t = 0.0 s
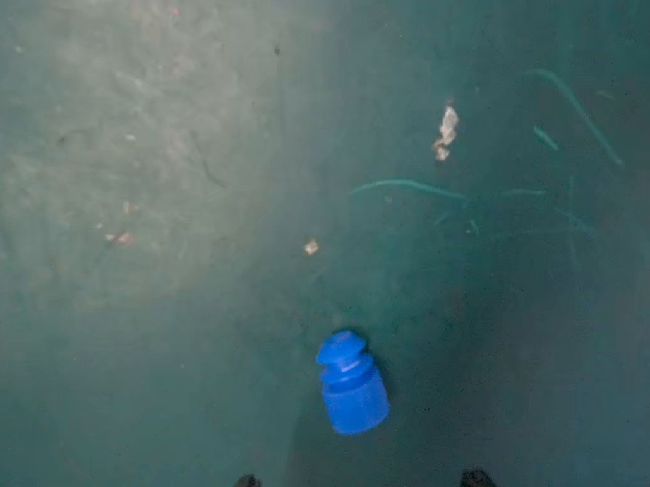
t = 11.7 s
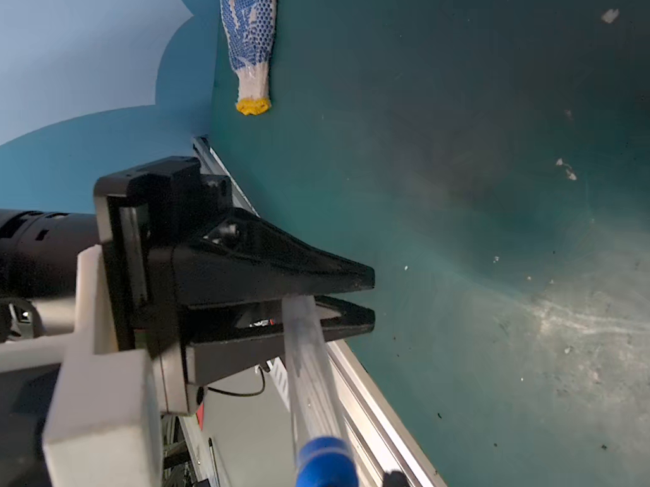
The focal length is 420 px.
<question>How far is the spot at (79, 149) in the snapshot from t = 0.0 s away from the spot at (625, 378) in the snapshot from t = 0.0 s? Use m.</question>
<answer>approx 0.156 m</answer>
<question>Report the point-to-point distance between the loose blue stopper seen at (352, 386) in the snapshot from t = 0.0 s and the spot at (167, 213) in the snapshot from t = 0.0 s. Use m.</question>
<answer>About 0.061 m apart.</answer>
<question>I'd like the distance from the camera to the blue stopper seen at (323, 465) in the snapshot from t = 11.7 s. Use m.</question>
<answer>Close to 0.092 m.</answer>
